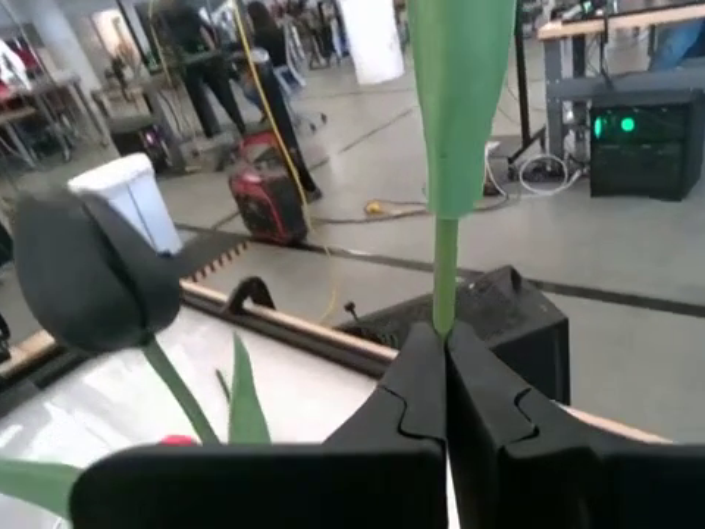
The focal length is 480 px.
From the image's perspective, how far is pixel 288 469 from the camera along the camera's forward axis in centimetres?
3.5

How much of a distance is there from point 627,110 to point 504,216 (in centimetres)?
82.5

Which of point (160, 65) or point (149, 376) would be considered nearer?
point (149, 376)

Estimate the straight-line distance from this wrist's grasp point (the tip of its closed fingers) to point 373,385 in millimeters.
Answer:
409

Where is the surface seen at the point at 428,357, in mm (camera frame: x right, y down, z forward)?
(14, 17, 84)

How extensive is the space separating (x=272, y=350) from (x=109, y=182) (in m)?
2.778

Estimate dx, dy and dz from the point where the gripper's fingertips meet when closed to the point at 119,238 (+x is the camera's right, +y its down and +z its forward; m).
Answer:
(-0.078, -0.026, 0.015)

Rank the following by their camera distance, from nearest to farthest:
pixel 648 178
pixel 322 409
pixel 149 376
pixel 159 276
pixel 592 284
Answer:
pixel 159 276, pixel 322 409, pixel 149 376, pixel 592 284, pixel 648 178

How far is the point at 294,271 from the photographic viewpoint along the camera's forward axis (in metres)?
2.688

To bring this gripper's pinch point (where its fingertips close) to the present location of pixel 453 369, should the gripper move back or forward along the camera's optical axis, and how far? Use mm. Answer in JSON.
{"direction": "back", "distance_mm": 25}

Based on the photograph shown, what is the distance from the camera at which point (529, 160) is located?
3099 millimetres

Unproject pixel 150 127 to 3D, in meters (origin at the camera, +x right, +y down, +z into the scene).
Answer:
(-1.870, -1.281, 4.611)

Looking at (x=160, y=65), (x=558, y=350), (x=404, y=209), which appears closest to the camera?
(x=558, y=350)

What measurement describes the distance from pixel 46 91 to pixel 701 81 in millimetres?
5273

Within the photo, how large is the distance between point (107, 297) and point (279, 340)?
0.504m

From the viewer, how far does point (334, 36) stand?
5.706 metres

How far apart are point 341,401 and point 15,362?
496 mm

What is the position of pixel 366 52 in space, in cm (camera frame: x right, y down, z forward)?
(16.1, -231.8, 520.0)

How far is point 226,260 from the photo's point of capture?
292.4 centimetres

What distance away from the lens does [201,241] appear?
3370 mm

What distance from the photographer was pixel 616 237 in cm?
217.9

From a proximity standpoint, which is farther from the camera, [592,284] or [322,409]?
[592,284]

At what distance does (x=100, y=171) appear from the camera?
311.3 cm

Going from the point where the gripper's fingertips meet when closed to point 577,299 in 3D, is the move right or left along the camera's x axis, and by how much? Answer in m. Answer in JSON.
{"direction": "right", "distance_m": 0.904}

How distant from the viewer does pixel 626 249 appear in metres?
2.075

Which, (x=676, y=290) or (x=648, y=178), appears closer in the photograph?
(x=676, y=290)

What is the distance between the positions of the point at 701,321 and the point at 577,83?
1.646m
